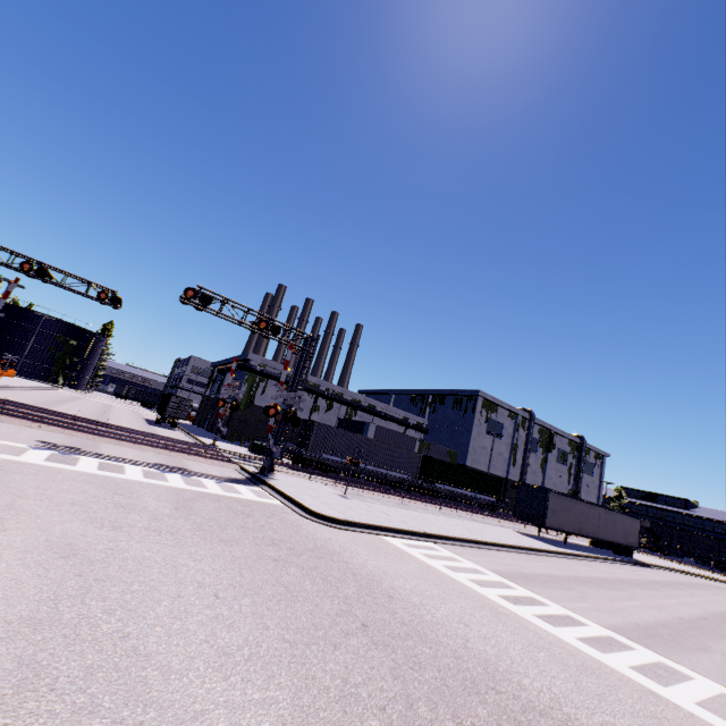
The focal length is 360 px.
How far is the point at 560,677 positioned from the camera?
618cm

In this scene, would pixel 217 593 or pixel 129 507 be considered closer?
pixel 217 593

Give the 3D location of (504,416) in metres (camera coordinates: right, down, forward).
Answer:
(22.02, 8.40, 56.59)

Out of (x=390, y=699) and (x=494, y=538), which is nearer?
(x=390, y=699)

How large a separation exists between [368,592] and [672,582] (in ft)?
95.8

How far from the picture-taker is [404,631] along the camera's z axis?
248 inches

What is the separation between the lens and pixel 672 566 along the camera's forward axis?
36281 mm

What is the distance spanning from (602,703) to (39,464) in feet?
46.8

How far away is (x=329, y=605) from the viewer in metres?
6.52

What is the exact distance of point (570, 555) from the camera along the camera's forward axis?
23.3 metres

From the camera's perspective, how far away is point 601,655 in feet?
25.4

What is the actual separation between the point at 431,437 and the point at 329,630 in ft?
178

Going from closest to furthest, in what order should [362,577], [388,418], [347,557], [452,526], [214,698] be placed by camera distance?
[214,698]
[362,577]
[347,557]
[452,526]
[388,418]

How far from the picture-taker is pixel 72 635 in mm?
3973

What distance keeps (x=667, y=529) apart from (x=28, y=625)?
70.4 meters

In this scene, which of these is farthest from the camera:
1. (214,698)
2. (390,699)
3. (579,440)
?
(579,440)

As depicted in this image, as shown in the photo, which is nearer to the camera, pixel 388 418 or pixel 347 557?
pixel 347 557

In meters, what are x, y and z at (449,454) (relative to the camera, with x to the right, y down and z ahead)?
(12.39, 13.04, 51.84)

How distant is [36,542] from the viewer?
585cm

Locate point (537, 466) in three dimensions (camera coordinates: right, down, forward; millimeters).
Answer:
(29126, 17362, 60719)

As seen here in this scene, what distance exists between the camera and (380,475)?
3319 centimetres

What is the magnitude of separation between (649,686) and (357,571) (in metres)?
5.95

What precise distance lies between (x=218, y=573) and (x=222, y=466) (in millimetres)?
15236
